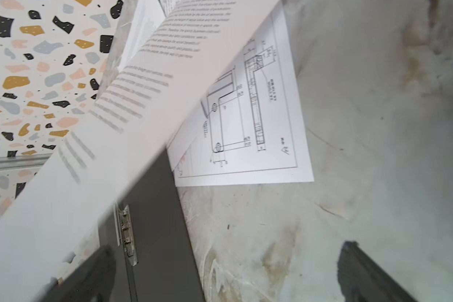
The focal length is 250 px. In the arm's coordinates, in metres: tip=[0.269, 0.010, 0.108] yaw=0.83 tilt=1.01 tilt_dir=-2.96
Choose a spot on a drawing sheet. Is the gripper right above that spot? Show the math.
Drawing sheet: at (248, 145)
Where the gripper would land: (346, 207)
Gap right in the image ~ -0.086 m
Gap up in the image ~ 0.034 m
Image right, in the arm's axes = (cos(yaw), sin(yaw)) = (cos(0.83), sin(0.83)) = (0.675, 0.738)
Image up, in the arm's axes = (-sin(yaw), cos(yaw)) = (-0.738, 0.675)
Move = gap right * image right + gap up * image up = -0.086 * (0.675, 0.738) + 0.034 * (-0.738, 0.675) = (-0.083, -0.041) m
Goal = tip + move = (0.269, 0.010) + (-0.083, -0.041) = (0.186, -0.031) m
Distance to move = sqrt((-0.083)**2 + (-0.041)**2) = 0.093 m
Lined up (within 0.02 m)? 0.093 >= 0.02, so no
